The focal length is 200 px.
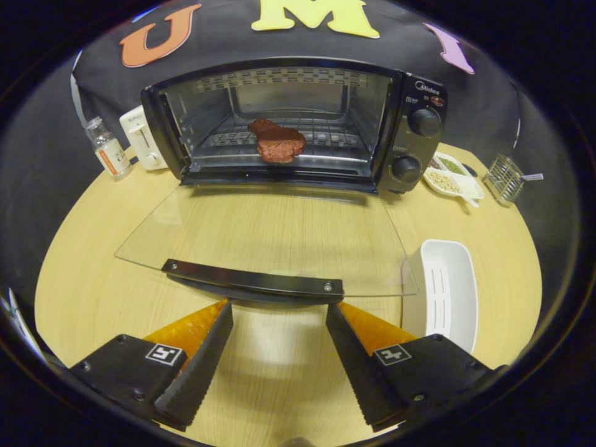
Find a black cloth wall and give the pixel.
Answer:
(228, 46)

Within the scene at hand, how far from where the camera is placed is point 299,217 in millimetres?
244

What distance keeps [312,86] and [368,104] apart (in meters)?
0.183

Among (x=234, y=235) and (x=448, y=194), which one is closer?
(x=234, y=235)

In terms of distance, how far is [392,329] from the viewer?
0.308ft

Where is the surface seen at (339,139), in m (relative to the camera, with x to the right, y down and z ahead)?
(0.070, -0.156, 0.297)

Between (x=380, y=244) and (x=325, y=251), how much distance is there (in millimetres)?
67

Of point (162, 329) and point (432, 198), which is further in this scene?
point (432, 198)

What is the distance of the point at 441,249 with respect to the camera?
17.2 cm

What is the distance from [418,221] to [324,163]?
0.159m

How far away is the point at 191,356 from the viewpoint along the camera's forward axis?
65 millimetres

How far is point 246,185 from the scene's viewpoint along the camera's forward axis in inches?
11.11

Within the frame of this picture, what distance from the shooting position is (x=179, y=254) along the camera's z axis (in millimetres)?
197

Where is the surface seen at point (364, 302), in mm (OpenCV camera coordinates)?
(63, 83, 167)

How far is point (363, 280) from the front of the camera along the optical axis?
0.601 feet

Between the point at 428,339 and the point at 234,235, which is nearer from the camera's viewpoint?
the point at 428,339

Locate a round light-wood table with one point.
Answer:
(84, 291)

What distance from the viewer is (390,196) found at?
276 mm

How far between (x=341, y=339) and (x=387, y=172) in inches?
8.47
